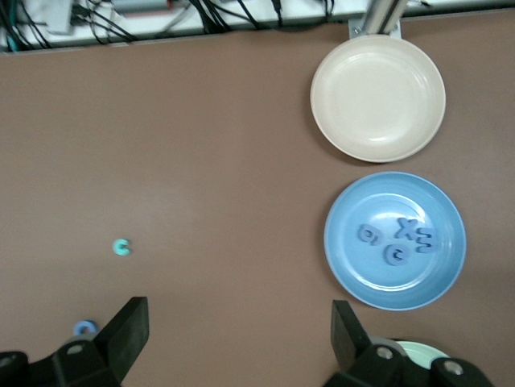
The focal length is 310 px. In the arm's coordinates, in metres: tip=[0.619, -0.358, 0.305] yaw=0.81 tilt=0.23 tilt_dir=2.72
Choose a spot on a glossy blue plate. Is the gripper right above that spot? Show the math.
Glossy blue plate: at (396, 241)
Where the gripper would land: (269, 264)
Error right in the image: about 0.187 m
Error up in the image: about 0.031 m
Image right, in the arm's axes = (cos(yaw), sin(yaw)) = (cos(0.81), sin(0.81)) = (0.689, 0.724)
Image up, in the arm's axes = (-sin(yaw), cos(yaw)) = (-0.724, 0.689)
Move = error right * image right + error up * image up = 0.187 * (0.689, 0.724) + 0.031 * (-0.724, 0.689) = (0.106, 0.157) m
Goal = tip + move = (0.619, -0.358) + (0.106, 0.157) = (0.725, -0.201) m
Length of the move = sqrt(0.106^2 + 0.157^2) = 0.189 m
Lined up (within 0.02 m)? 0.189 >= 0.02, so no
